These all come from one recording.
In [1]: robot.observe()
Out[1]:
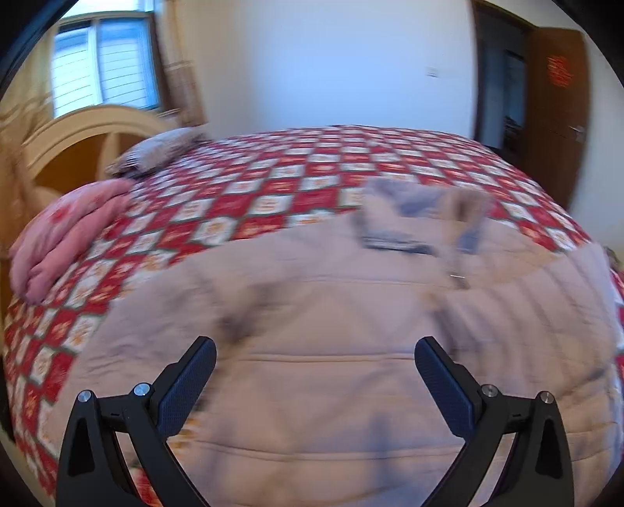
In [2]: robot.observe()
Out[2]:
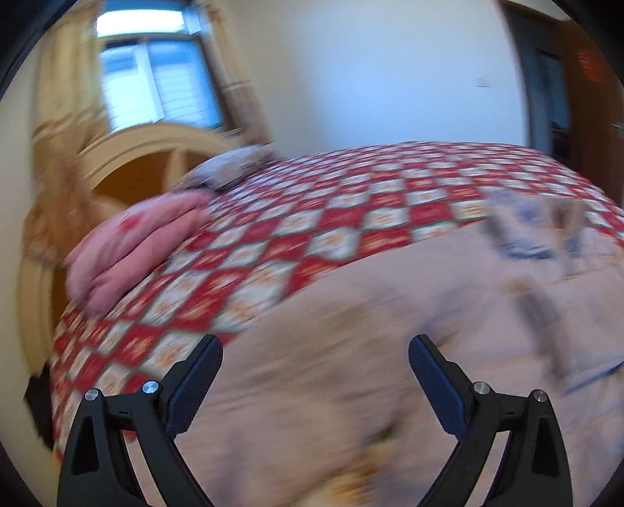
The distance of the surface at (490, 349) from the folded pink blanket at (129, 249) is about 74.6 cm.
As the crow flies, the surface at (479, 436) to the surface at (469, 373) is 13.8 cm.
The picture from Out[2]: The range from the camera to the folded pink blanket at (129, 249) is 50.8 cm.
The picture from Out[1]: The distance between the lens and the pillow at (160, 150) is 93.2 cm.
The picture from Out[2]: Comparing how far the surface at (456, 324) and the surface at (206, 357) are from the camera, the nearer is the surface at (206, 357).
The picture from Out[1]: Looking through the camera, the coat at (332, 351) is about 18.6 cm away.
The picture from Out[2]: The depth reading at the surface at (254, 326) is 21.2 cm.
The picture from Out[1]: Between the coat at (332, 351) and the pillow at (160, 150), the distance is 128.0 cm.
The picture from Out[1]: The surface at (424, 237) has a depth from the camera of 32.5 cm.
